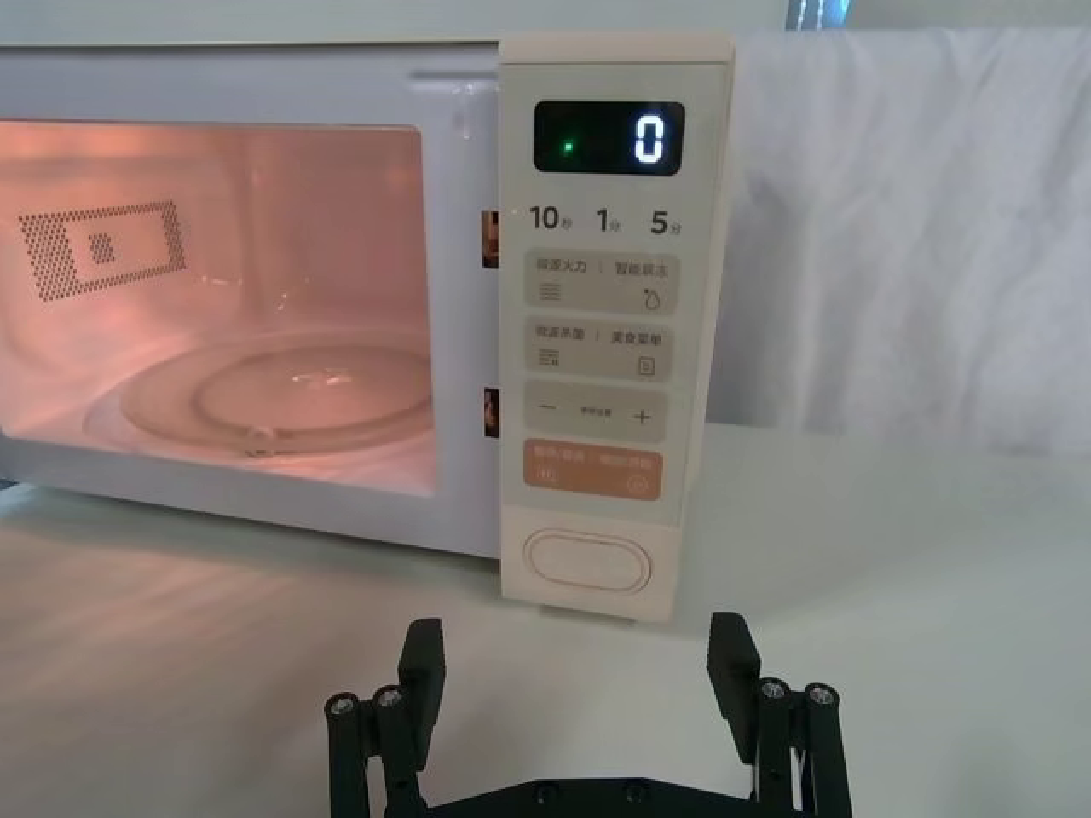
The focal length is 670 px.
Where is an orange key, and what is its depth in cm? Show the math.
Pixel: (592, 469)
Endpoints: (524, 461), (661, 477)
Apparent size = √((661 - 524)² + (477 - 461)²) = 138 px
True size ≈ 5.8 cm
Depth = focal length × true size / apparent size = 670 × 5.8 / 138 = 28.2 cm
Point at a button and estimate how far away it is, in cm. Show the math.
Pixel: (583, 559)
Endpoints: (523, 552), (650, 568)
Apparent size = √((650 - 523)² + (568 - 552)²) = 128 px
True size ≈ 5.7 cm
Depth = focal length × true size / apparent size = 670 × 5.7 / 128 = 29.8 cm
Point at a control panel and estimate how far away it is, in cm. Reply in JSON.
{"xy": [612, 326], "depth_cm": 25.9}
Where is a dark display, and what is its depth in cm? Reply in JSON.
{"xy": [609, 138], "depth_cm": 23.4}
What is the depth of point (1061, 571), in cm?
37.4
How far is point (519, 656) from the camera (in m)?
0.304
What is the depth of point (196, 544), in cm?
37.5
